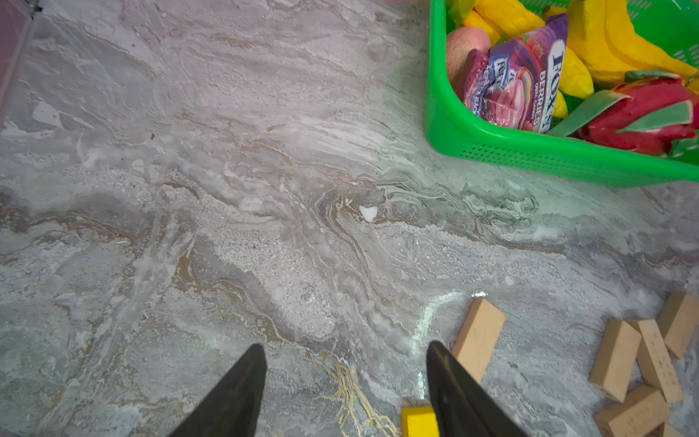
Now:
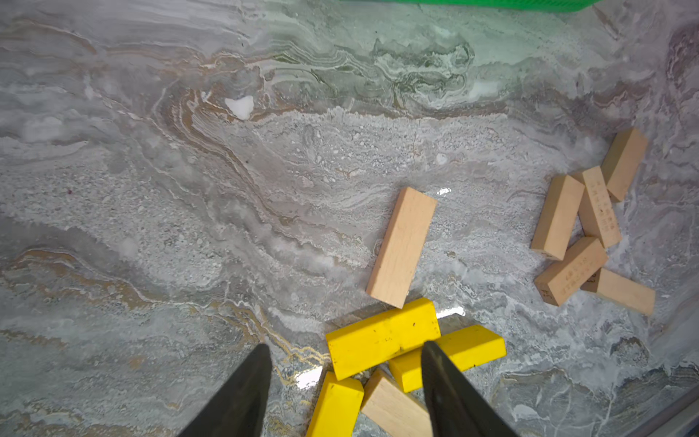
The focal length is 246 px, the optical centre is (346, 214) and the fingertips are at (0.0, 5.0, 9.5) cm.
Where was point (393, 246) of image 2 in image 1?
[467, 347]
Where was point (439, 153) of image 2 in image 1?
[508, 275]
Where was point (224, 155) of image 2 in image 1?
[352, 243]
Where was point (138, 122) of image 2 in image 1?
[304, 211]
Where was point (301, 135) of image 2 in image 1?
[405, 240]
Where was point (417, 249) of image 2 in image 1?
[487, 354]
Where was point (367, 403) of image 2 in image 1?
out of view
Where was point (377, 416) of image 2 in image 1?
out of view
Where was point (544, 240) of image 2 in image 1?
[603, 377]
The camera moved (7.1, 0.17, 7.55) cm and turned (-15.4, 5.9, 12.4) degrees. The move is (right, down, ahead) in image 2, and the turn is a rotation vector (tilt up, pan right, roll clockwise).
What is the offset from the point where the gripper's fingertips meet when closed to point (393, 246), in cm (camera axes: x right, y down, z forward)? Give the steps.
Same point in image 1: (467, 347)
Lens distortion: small
Without the rotation = (467, 347) rotated by (15.4, -5.9, -12.4) degrees = (444, 245)
Shift in x = 444 - 393 = 51 px
Pixels from centre = 444 - 346 = 98 px
Depth = (focal length * move right - pixels from centre * move ahead) / shift = (246 * 7.1 - 98 * 7.55) / 51 = (1746.6 - 739.9) / 51 = 1006.7 / 51 = 19.7 cm
Right of the camera ~ 3.8 cm
Down from the camera ~ 2.4 cm
Offset = (right, down, depth) - fingertips = (3.8, 2.4, 19.7) - (0.0, 5.0, 9.5) = (3.8, -2.6, 10.2) cm
Between the fingers? no
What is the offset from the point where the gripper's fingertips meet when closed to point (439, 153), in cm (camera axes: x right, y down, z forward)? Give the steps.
Same point in image 1: (508, 275)
Lens distortion: small
Without the rotation = (508, 275) rotated by (15.4, -5.9, -12.4) degrees = (474, 176)
Shift in x = 474 - 439 = 35 px
Pixels from centre = 474 - 346 = 128 px
Depth = (focal length * move right - pixels from centre * move ahead) / shift = (246 * 7.1 - 128 * 7.55) / 35 = (1746.6 - 966.4) / 35 = 780.2 / 35 = 22.3 cm
Right of the camera ~ 8.5 cm
Down from the camera ~ -5.2 cm
Offset = (right, down, depth) - fingertips = (8.5, -5.2, 22.3) - (0.0, 5.0, 9.5) = (8.5, -10.2, 12.8) cm
Between the fingers? no
